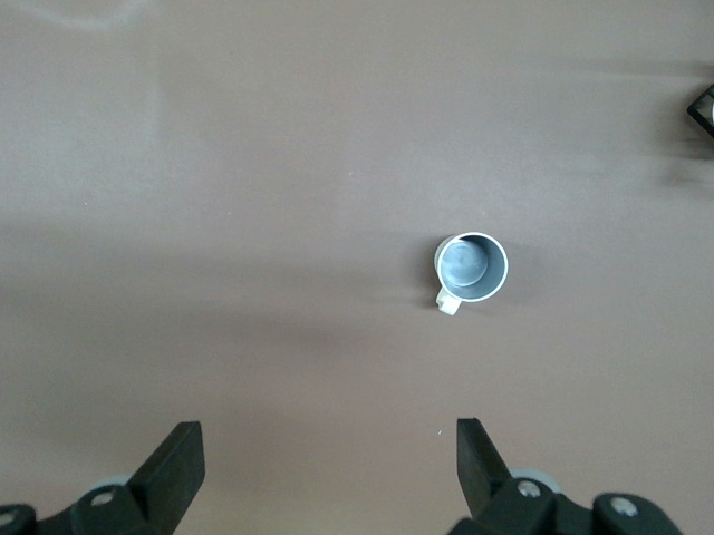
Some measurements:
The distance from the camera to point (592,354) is 0.593 m.
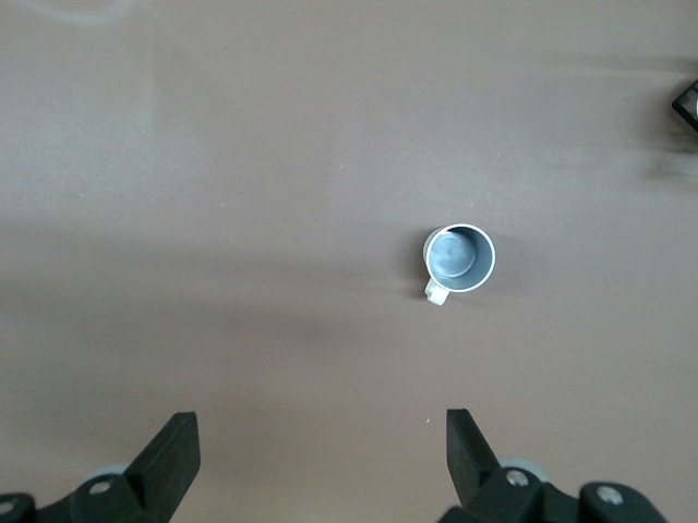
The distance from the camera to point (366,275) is 0.615 m.
